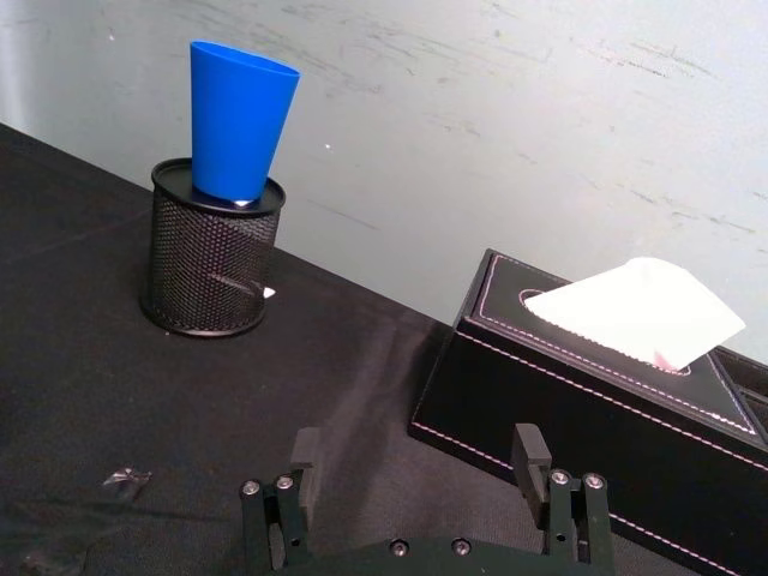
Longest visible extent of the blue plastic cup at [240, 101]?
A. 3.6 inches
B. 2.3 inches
A. 3.6 inches
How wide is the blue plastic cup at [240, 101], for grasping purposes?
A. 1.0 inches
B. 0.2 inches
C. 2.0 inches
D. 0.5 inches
C. 2.0 inches
